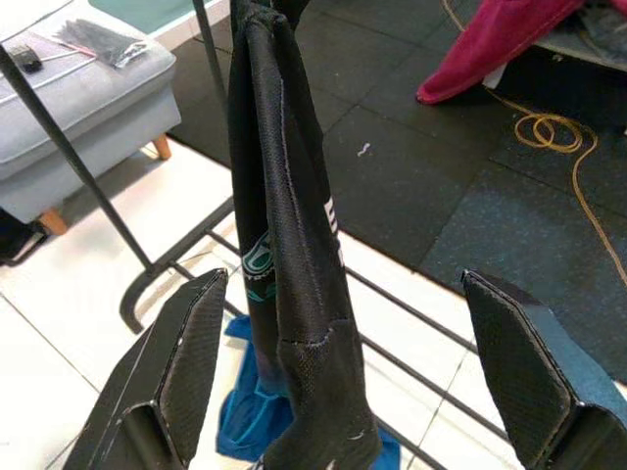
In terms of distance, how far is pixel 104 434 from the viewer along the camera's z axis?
64 mm

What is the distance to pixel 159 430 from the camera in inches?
2.76

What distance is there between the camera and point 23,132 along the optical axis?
78.2 cm

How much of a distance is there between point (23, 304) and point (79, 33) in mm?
642

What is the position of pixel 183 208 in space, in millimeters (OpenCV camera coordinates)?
(-341, -53, 1046)

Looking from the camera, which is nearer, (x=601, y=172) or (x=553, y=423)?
(x=553, y=423)

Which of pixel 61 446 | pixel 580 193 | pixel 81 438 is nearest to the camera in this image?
pixel 81 438

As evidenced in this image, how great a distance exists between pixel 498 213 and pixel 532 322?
993mm

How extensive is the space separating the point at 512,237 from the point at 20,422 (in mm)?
1095

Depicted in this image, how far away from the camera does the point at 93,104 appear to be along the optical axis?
0.840 metres

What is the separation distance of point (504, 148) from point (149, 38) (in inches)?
38.27

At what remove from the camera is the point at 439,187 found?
104.1cm

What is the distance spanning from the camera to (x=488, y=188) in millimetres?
1029

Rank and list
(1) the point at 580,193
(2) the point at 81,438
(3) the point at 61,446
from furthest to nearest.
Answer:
(1) the point at 580,193, (3) the point at 61,446, (2) the point at 81,438

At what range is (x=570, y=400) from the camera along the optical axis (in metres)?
0.066

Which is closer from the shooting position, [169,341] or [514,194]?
[169,341]

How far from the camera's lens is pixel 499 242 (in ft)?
3.046

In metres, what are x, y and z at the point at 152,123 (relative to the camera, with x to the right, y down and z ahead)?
(-0.404, -0.263, 0.997)

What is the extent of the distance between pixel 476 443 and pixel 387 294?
0.992 ft

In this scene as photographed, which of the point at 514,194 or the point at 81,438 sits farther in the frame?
the point at 514,194

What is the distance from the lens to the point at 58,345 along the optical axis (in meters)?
0.838

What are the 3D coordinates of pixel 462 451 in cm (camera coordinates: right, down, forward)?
(26.5, 39.5, 69.2)

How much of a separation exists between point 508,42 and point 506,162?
307 millimetres
